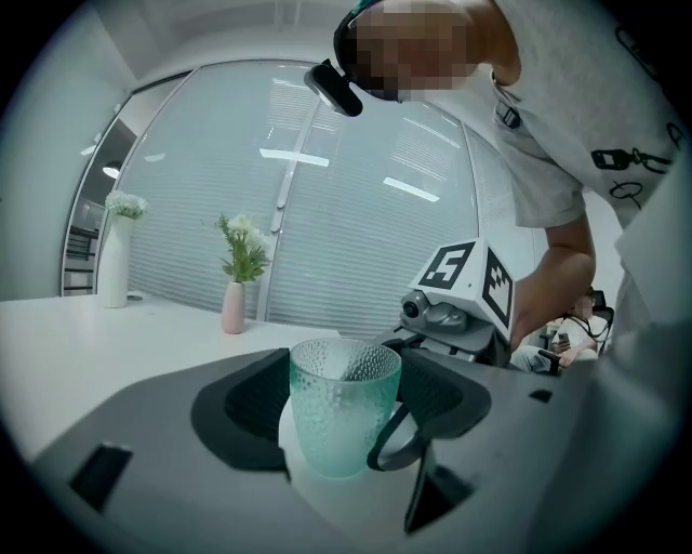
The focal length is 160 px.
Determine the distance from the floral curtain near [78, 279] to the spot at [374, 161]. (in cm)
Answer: no floral curtain in view
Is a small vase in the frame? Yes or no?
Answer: yes
